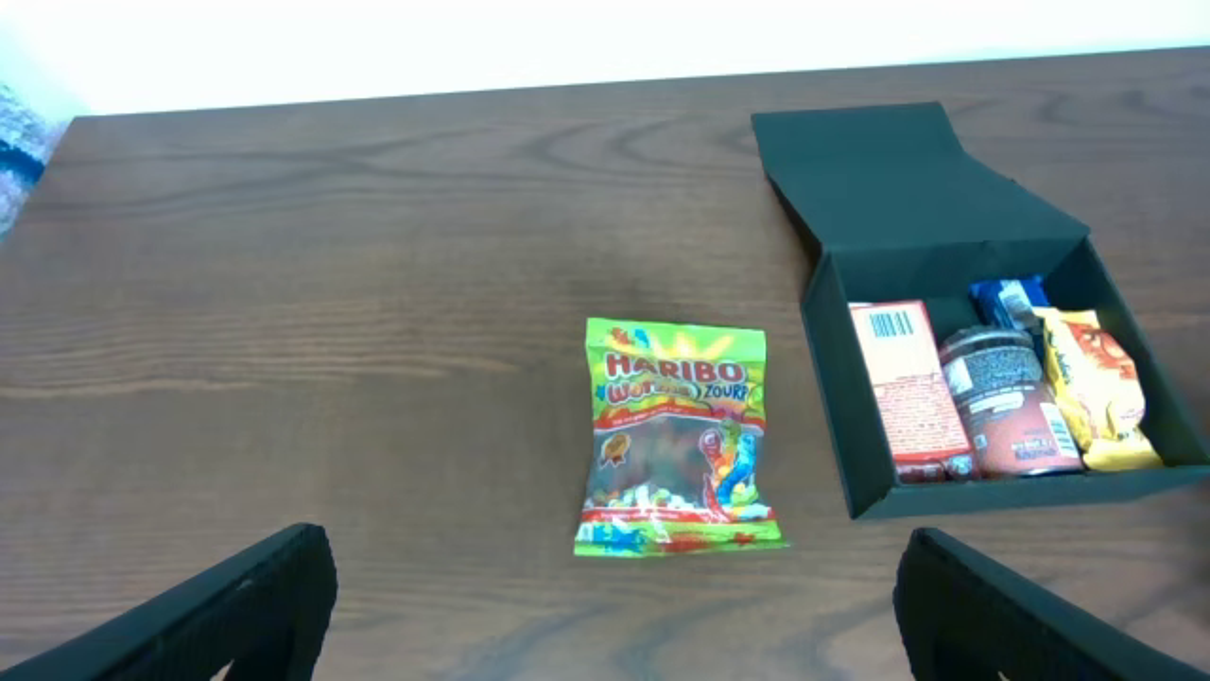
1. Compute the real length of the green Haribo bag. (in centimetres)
17 cm.
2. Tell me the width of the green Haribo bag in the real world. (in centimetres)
12 cm.
